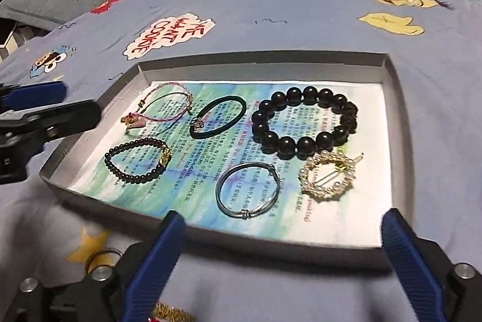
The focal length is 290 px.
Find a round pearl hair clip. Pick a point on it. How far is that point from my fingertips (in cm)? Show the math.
Where the fingertips would meet: at (282, 219), depth ≈ 12.9 cm
Round pearl hair clip: at (321, 188), depth ≈ 19.3 cm
Forward = object depth − fingertip depth = 19.3 − 12.9 = 6.4 cm
Right of the fingertips ≈ 2.7 cm
Down from the fingertips ≈ -0.4 cm
Straight-line distance = √(forward² + right² + down²) = √(6.4² + 2.7² + (-0.4)²) = 7.0 cm
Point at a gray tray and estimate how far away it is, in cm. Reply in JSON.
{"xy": [354, 67], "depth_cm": 26.4}
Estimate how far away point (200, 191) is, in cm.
20.5
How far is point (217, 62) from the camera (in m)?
0.30
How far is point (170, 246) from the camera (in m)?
0.09
